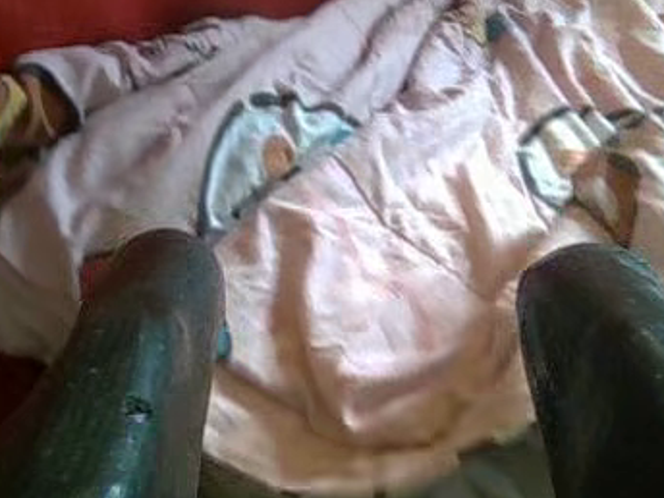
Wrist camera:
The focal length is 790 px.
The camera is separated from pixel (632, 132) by 524 mm.
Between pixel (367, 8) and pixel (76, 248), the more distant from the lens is pixel (367, 8).
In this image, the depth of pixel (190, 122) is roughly 523 mm.
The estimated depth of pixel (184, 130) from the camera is 519 mm.
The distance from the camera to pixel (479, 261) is 535 mm.
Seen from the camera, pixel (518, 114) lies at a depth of 702 mm.
